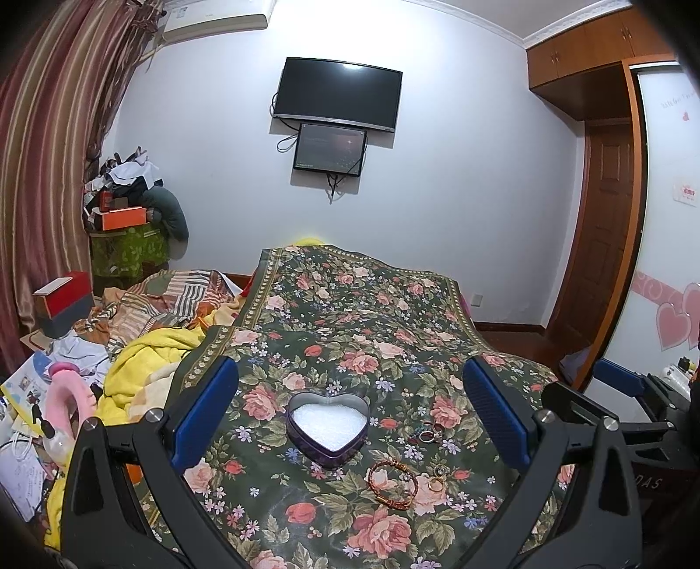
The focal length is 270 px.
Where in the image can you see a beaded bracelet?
(393,477)

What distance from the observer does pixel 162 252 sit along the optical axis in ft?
4.769

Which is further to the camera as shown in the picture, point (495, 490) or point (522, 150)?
point (522, 150)

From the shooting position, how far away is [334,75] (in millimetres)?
1264

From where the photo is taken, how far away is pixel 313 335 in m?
0.480

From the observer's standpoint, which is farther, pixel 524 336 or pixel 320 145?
pixel 524 336

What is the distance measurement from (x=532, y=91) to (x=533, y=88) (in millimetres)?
52

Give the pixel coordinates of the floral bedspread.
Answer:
(350, 315)

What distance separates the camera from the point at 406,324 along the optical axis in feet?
2.584

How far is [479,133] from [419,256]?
985 mm

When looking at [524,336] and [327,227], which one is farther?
[524,336]

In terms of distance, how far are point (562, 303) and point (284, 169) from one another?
2.389 m

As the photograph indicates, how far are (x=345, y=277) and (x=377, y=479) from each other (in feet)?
2.401

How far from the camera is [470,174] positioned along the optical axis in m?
1.581

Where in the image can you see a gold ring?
(436, 484)

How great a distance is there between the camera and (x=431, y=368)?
16.25 inches

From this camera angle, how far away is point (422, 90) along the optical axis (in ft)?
4.505

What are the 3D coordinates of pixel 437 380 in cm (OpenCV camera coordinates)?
(13.6, 15.5, 39.2)

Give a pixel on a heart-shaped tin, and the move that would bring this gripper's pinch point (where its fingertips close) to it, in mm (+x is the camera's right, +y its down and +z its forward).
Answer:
[327, 431], offset (-27, 136, 142)

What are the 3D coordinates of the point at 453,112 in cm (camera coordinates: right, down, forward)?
(67.3, -112.2, 143.1)

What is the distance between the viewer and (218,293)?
101.5 centimetres
